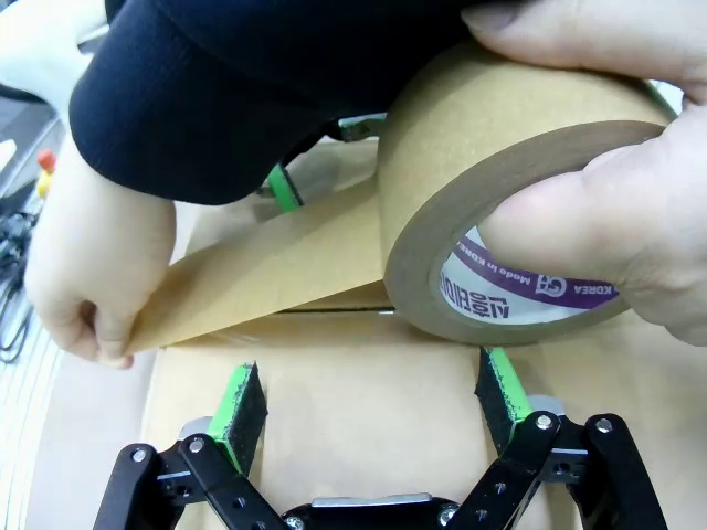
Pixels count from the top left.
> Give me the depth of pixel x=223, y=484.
8.0 cm
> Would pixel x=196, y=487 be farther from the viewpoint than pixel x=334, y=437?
No
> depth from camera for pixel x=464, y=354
14.7 cm
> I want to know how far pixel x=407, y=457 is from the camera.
12.9 cm
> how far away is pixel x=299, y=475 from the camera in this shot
13.1 cm
